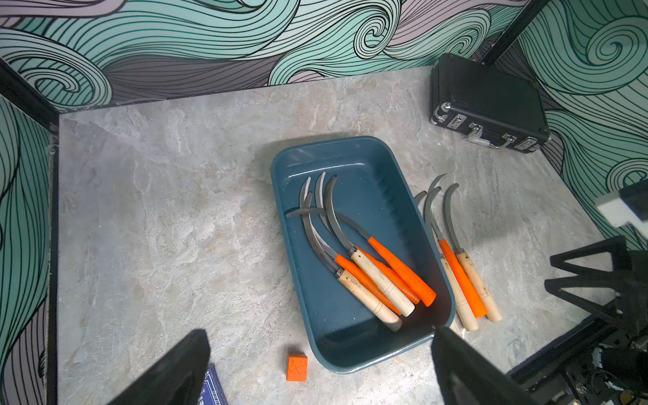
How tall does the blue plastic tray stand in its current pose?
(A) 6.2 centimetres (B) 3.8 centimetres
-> A
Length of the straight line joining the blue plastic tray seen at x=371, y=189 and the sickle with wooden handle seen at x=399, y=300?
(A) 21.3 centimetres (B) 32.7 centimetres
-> A
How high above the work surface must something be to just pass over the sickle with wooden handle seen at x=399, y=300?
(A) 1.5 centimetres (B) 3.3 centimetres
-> B
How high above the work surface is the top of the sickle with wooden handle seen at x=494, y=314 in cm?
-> 1.9 centimetres
